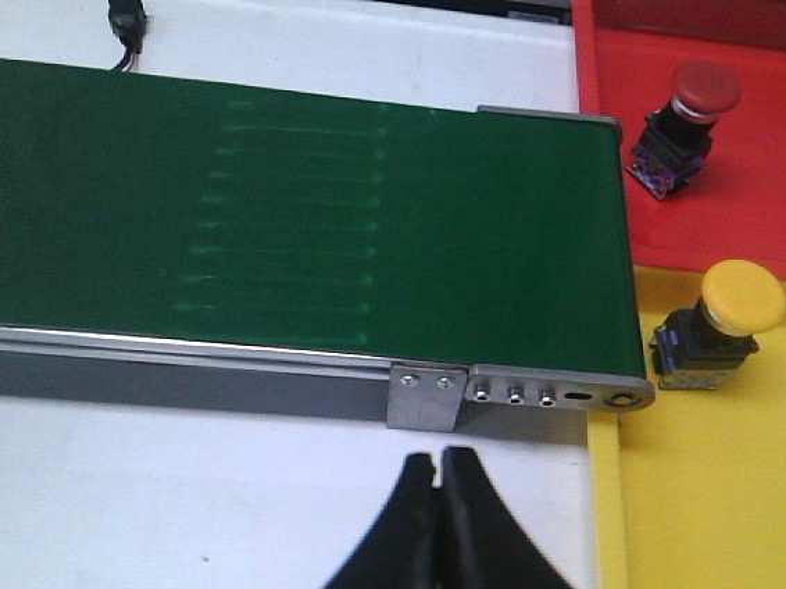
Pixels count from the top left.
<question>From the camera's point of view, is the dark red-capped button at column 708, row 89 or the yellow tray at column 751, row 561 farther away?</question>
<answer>dark red-capped button</answer>
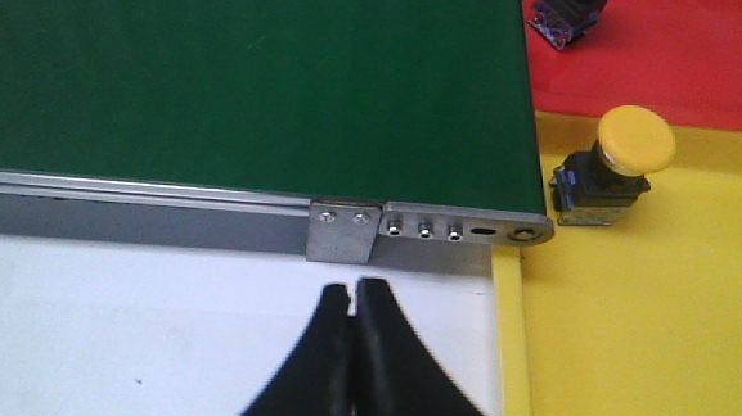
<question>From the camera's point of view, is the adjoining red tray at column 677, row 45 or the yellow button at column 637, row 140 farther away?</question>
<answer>adjoining red tray</answer>
